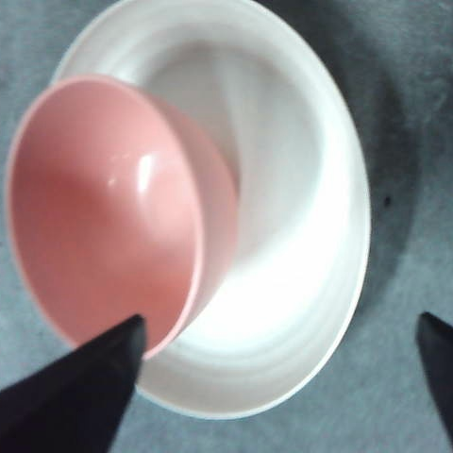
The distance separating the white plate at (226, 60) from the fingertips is 0.139 m.
